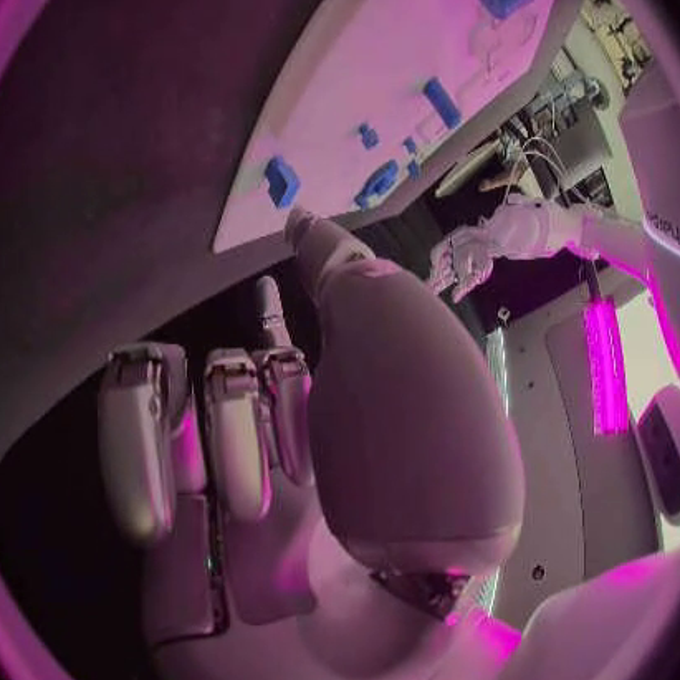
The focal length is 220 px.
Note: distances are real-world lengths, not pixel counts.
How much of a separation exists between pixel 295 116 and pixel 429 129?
222 mm

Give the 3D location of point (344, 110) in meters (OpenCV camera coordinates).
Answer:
(0.005, -0.123, 0.118)

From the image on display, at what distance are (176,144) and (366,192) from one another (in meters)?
0.265

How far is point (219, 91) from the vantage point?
0.069 metres

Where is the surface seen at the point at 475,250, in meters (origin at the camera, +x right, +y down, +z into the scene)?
(0.262, -0.134, 0.371)

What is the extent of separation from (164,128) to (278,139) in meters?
0.070

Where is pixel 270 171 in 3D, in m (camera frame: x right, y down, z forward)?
(-0.047, -0.093, 0.132)

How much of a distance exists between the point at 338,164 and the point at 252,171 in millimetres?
96

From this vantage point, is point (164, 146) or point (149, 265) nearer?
point (164, 146)

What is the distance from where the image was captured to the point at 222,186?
12.7 centimetres

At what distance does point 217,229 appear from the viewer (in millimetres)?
161

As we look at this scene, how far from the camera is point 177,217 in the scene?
118 millimetres

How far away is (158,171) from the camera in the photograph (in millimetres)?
79

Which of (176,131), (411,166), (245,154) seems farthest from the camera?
(411,166)

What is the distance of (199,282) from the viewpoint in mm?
220

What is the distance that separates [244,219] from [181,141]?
0.097 meters

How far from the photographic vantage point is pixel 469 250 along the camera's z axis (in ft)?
1.243

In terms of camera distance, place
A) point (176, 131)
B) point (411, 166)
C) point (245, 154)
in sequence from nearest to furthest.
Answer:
point (176, 131) → point (245, 154) → point (411, 166)

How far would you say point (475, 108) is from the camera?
0.236m

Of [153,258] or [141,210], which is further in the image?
[153,258]

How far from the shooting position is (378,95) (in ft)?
0.389
